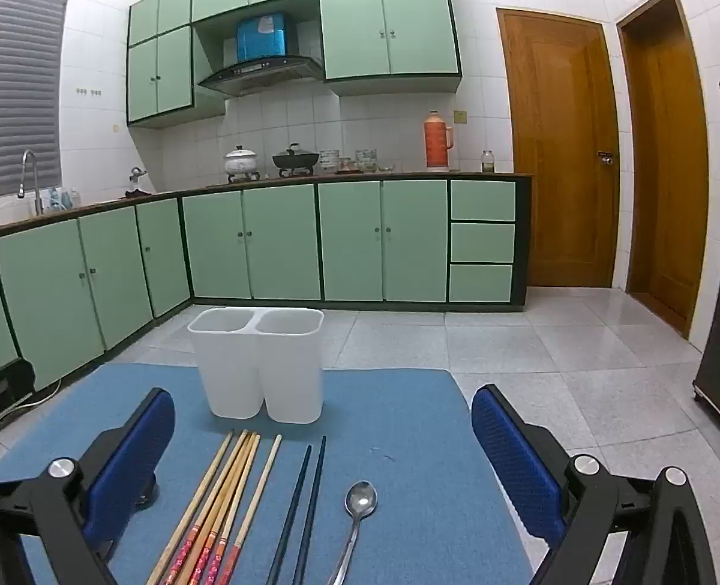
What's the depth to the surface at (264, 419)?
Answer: around 427 millimeters
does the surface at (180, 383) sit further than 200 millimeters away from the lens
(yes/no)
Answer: yes
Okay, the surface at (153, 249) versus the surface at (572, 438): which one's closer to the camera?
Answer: the surface at (572, 438)
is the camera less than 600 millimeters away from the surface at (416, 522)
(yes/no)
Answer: yes
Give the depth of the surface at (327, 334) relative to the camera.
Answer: around 1912 millimeters
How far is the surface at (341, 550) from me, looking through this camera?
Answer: around 251 millimeters
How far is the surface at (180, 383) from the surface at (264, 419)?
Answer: around 170 millimeters
